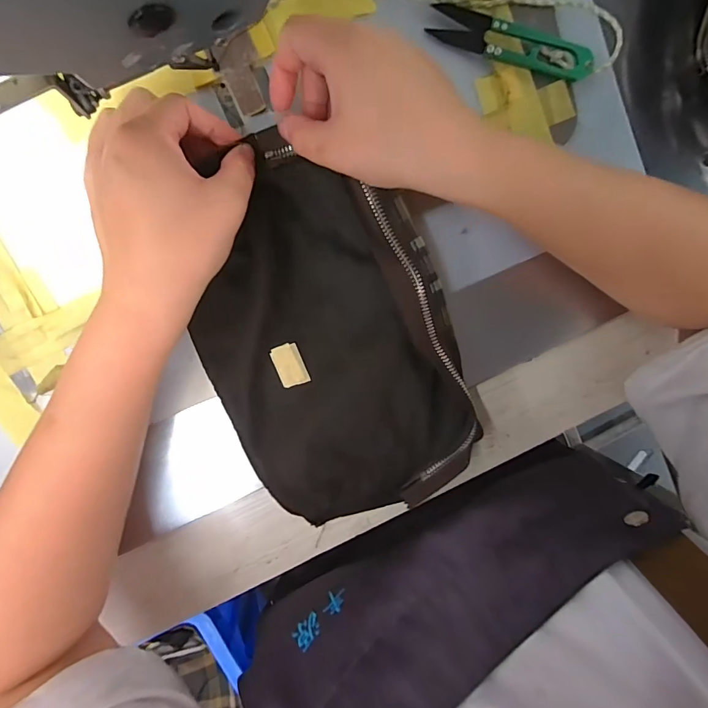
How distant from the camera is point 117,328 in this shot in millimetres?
201

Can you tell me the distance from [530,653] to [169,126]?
0.327 meters

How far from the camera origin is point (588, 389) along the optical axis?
325 mm

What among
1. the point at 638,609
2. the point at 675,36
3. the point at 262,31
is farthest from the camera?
the point at 675,36

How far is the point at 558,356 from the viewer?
1.065 feet

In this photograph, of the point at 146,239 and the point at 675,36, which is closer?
the point at 146,239

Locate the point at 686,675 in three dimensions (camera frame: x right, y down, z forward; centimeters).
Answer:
(13.9, 13.5, 17.6)

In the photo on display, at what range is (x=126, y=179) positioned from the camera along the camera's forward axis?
0.658 ft

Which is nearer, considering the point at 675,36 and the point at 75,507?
the point at 75,507

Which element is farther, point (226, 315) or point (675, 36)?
point (675, 36)

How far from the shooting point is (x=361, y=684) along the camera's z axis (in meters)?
0.208

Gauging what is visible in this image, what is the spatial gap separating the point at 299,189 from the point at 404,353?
0.123m

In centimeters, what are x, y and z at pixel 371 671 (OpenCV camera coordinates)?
(0.9, 15.9, 21.0)

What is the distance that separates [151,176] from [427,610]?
265mm

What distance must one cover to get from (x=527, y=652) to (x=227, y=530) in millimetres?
203

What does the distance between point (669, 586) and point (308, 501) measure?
0.674 ft

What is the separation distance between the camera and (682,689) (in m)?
0.175

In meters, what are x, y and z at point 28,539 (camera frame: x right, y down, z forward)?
(-0.155, 0.088, 0.200)

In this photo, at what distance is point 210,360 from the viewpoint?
10.60 inches

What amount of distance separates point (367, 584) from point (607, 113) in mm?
342

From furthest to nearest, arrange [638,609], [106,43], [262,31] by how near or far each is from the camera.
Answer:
[262,31] > [638,609] > [106,43]

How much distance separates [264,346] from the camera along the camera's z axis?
0.896 ft

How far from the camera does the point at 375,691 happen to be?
20.3 cm
